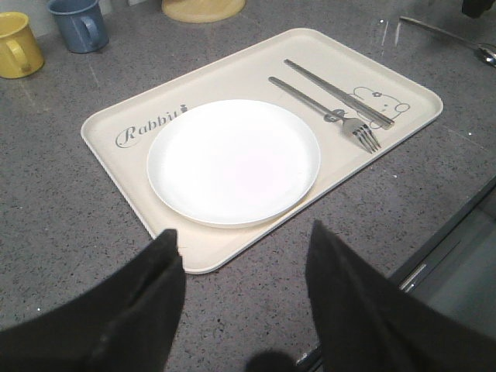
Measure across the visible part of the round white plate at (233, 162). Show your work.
Actual size ≈ 18.0 cm
Edge pixels: (147, 163), (319, 163)
Size in pixels = 319 − 147 = 172 px
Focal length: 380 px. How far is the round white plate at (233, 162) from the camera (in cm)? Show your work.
Distance from the camera = focal length × actual size / size in pixels = 380 × 18.0 / 172 = 39.8 cm
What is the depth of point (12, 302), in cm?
32.3
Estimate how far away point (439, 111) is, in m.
0.450
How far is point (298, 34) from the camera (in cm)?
59.2
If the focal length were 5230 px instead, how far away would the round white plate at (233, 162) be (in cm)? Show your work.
Distance from the camera = focal length × actual size / size in pixels = 5230 × 18.0 / 172 = 547.3 cm
